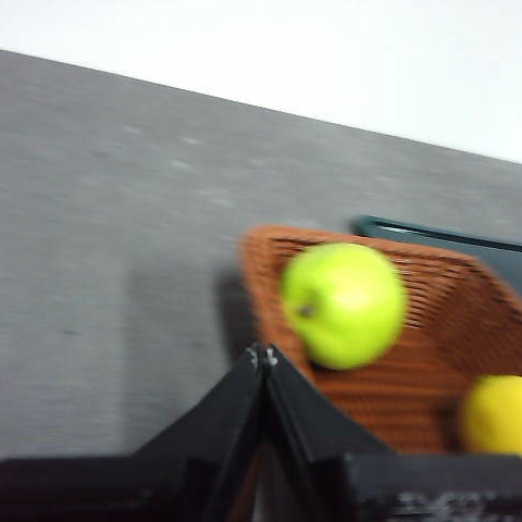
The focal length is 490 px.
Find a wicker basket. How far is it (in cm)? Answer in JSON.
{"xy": [469, 328], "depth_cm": 35.0}
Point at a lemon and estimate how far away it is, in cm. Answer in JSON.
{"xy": [512, 413], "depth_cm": 24.6}
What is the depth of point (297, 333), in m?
0.27
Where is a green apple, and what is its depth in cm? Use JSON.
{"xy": [340, 290], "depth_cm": 25.9}
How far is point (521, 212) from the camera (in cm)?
70.9
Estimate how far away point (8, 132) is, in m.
0.46
